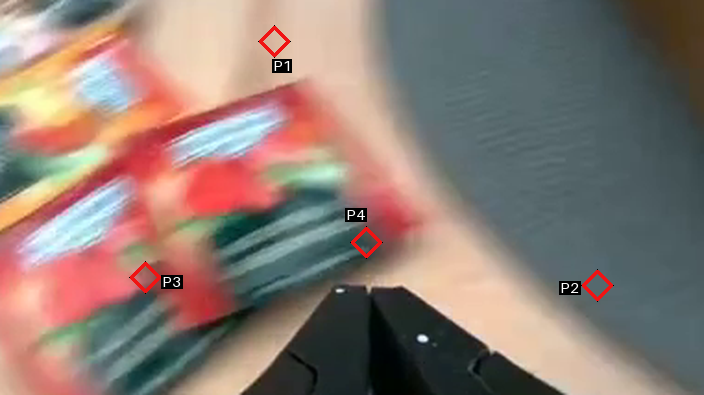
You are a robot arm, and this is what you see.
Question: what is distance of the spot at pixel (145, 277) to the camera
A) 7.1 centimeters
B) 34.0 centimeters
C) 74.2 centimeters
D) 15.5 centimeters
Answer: D

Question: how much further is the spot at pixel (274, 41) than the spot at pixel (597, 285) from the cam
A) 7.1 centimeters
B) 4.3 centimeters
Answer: A

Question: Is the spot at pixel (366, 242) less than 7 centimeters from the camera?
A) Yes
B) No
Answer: B

